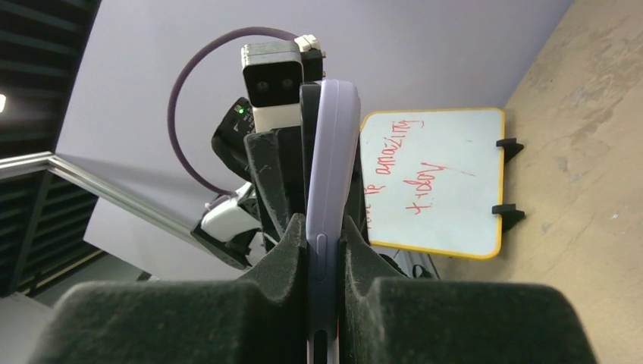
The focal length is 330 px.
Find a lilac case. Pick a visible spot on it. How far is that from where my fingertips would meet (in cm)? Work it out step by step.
Where the fingertips would meet: pixel (324, 221), depth ≈ 15.0 cm
Lilac case: pixel (338, 117), depth ≈ 10.1 cm
Ahead = object depth − fingertip depth = 10.1 − 15.0 = -4.9 cm
Right of the fingertips ≈ 0.5 cm
Down from the fingertips ≈ -3.6 cm
Total distance = √(ahead² + right² + down²) = √((-4.9)² + 0.5² + (-3.6)²) = 6.1 cm
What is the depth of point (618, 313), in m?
0.277
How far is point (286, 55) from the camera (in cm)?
22.7
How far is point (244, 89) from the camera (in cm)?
76.1
